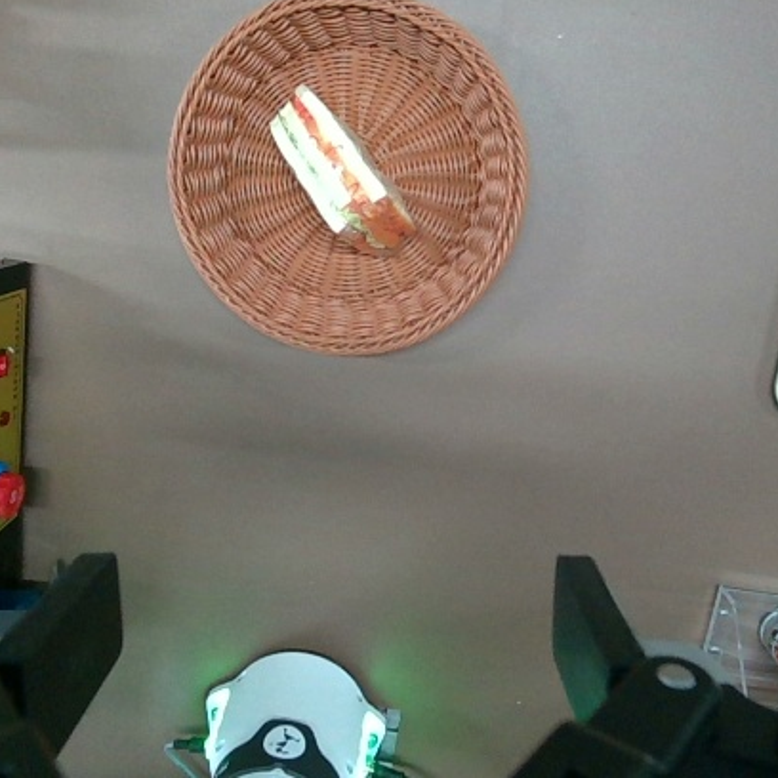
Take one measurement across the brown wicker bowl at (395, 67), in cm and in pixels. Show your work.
Actual span ≈ 29.1 cm
Opposite edges: (168, 170), (525, 170)
Span in the image = 525 − 168 = 357 px
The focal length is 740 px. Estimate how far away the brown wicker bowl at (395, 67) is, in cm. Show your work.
Distance from the camera = focal length × actual span ÷ span in the image = 740 × 29.1 ÷ 357 = 60.3 cm
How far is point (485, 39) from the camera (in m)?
0.624
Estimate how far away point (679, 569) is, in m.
0.721
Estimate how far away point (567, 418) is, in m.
0.695
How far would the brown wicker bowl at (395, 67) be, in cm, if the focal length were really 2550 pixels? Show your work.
Distance from the camera = focal length × actual span ÷ span in the image = 2550 × 29.1 ÷ 357 = 207.9 cm
